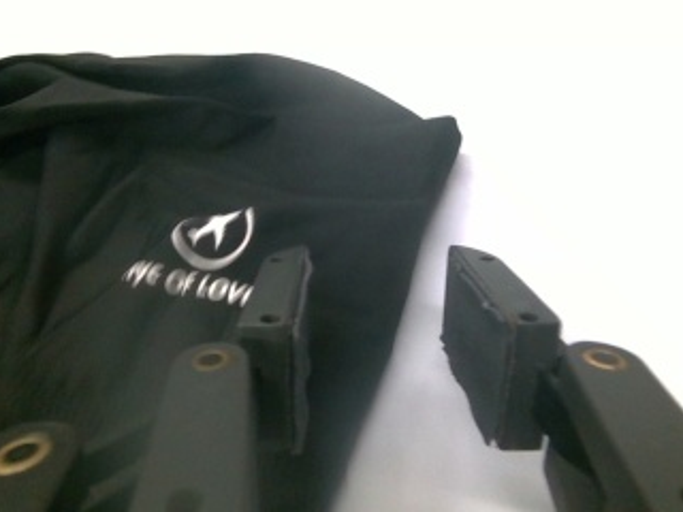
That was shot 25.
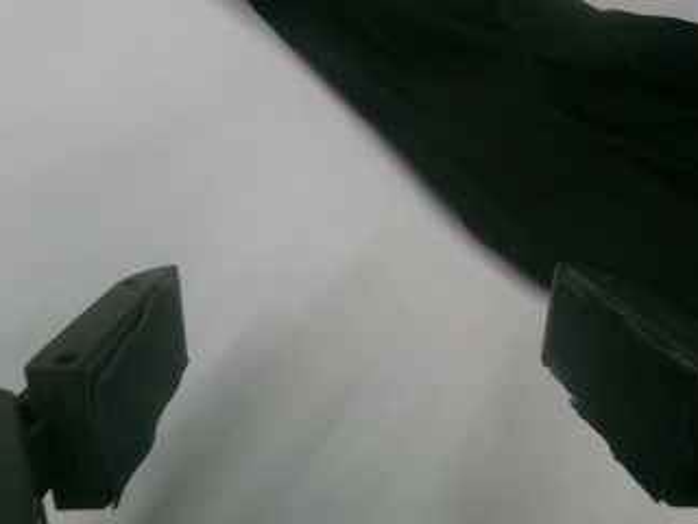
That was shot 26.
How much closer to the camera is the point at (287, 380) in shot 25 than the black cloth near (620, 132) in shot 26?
151 millimeters
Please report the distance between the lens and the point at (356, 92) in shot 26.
201 millimeters
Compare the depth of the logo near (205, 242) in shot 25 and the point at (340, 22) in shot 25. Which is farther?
The point at (340, 22) in shot 25
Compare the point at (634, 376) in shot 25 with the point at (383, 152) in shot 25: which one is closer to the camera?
The point at (634, 376) in shot 25
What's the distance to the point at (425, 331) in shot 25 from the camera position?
122 millimeters
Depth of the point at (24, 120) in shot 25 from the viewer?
201 millimeters
